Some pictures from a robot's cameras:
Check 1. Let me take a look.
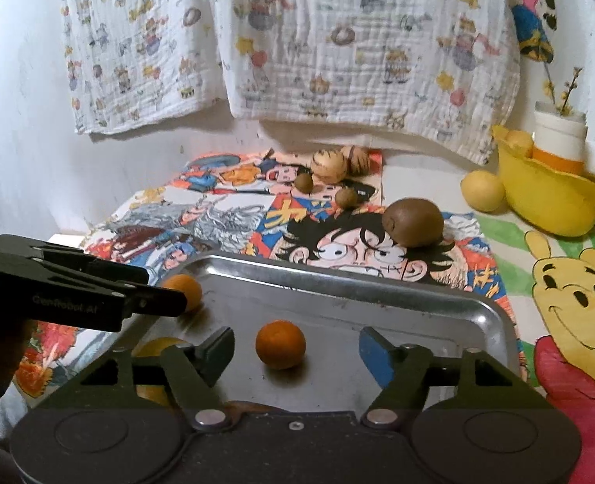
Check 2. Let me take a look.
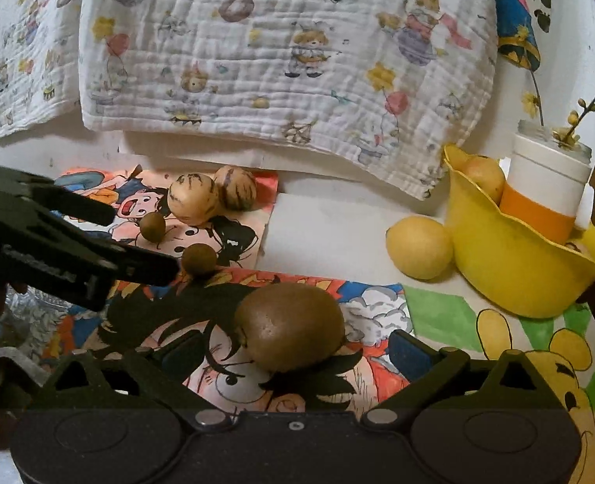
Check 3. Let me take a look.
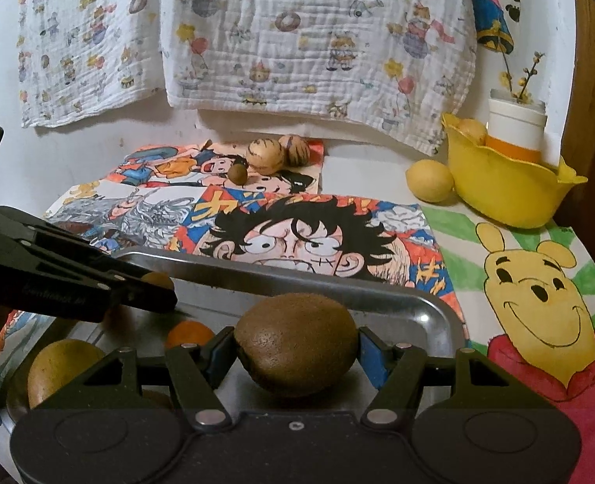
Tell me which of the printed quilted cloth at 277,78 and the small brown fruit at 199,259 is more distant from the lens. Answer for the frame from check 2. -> My answer is the printed quilted cloth.
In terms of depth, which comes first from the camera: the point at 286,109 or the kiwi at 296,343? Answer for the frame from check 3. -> The kiwi at 296,343, by the look of it.
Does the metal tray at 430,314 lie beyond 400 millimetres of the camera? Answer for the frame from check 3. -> no
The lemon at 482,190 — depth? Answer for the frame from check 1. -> That's 320 millimetres.
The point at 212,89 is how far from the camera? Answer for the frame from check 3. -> It's about 379 millimetres away.
